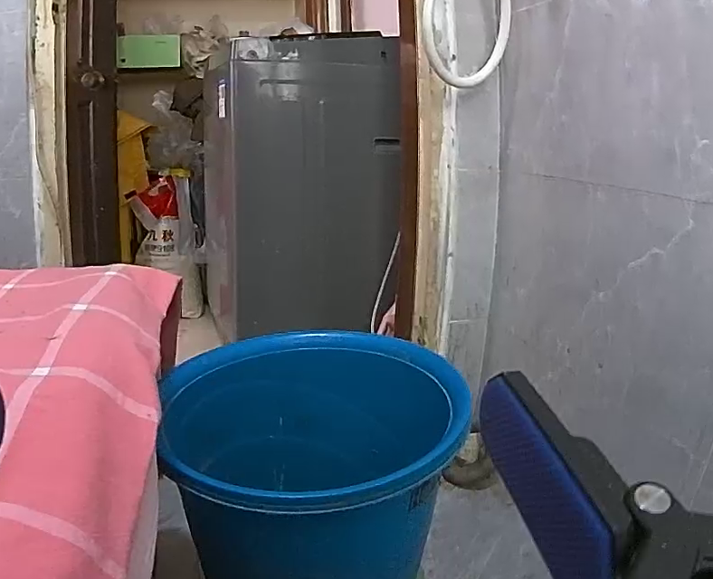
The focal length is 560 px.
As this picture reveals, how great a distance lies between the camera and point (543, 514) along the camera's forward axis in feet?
0.301

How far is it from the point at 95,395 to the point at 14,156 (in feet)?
2.348

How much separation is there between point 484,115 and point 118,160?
47.44 inches

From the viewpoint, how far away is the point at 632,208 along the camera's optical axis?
0.692 meters

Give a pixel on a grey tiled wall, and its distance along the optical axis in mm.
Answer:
(698,189), 575 mm

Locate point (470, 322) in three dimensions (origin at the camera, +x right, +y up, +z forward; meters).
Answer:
(0.229, -0.068, 1.101)

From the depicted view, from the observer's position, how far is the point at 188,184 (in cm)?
178.3

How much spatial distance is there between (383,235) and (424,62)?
20.74 inches

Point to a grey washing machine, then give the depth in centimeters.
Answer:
[303, 182], 130.6 centimeters

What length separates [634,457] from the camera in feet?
2.272

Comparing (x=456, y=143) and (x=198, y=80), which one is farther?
(x=198, y=80)

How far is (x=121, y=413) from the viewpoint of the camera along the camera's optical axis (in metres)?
0.272

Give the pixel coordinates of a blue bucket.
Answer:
(308, 488)

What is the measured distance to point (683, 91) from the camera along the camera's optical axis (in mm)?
570

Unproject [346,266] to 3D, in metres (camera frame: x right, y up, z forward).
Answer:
(-0.026, 0.058, 1.401)

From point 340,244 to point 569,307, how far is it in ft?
2.199

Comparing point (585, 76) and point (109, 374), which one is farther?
point (585, 76)

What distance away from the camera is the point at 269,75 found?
120.9 centimetres

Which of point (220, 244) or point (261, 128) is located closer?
point (261, 128)

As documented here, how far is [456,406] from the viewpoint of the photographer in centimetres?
43.2
